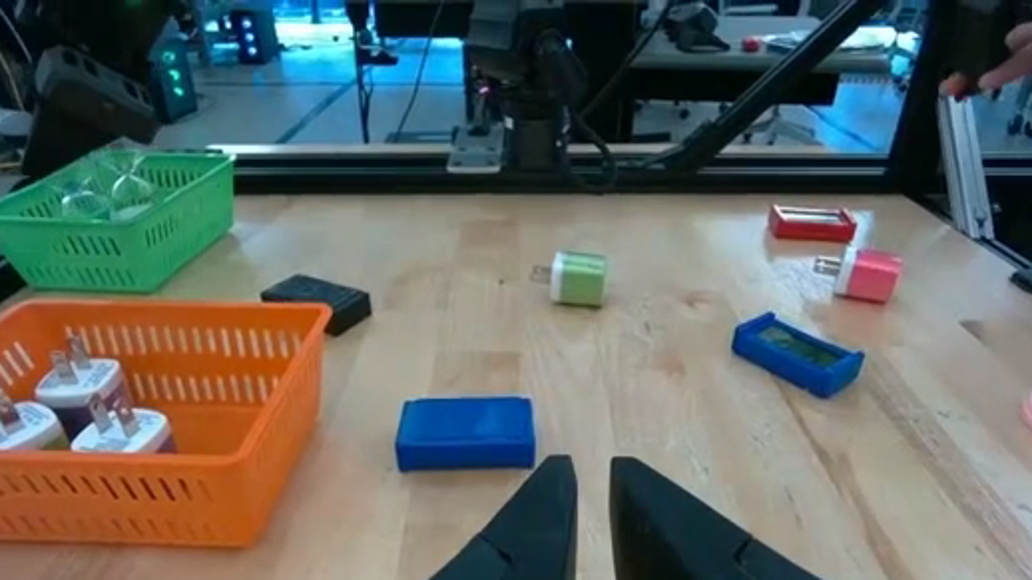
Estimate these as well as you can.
Q: Work out how far the blue block is from the camera's viewpoint. No need to be exact. Tell me briefly.
A: Estimated at 29 cm.
Q: Measure the blue block for me, longest side. No need to be exact. Tell me briefly.
A: I make the blue block about 6 cm.
